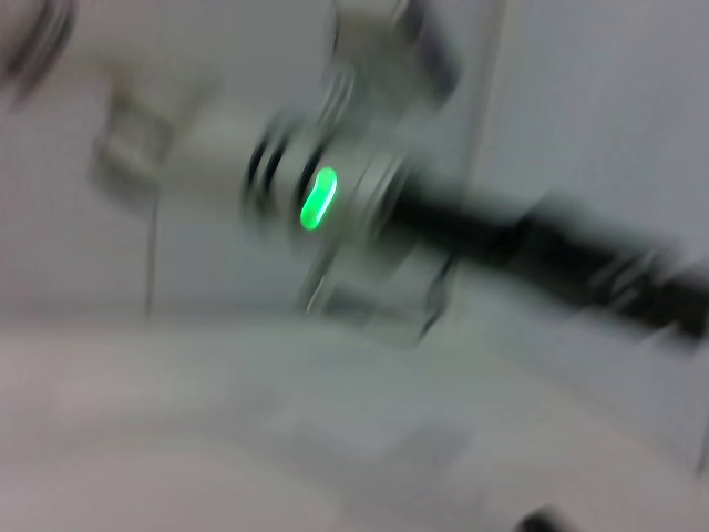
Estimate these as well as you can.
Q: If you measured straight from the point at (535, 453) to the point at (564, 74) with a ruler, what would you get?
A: It comes to 34.2cm.
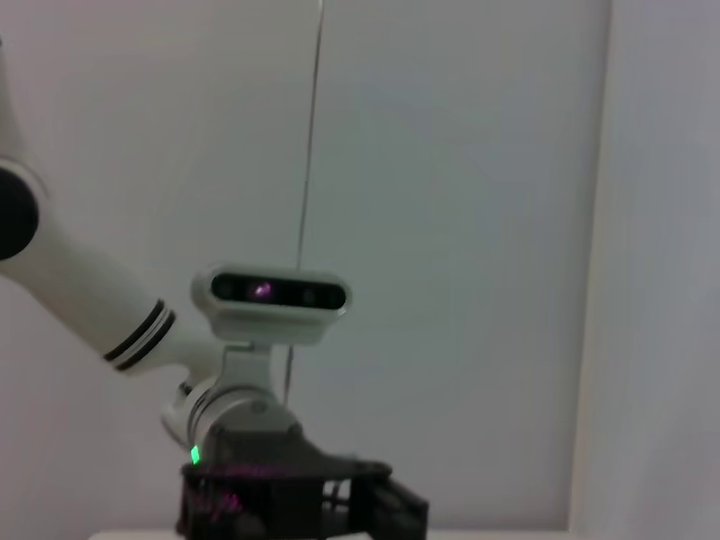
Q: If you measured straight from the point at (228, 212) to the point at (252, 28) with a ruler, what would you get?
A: It comes to 18.7cm.
